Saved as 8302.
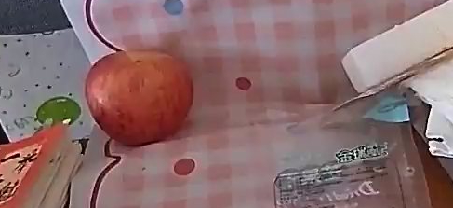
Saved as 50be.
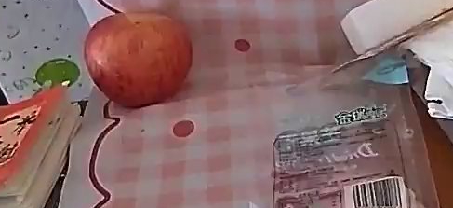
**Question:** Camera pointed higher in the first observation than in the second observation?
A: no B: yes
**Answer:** B

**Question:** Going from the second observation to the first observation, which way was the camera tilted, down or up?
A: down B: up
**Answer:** B

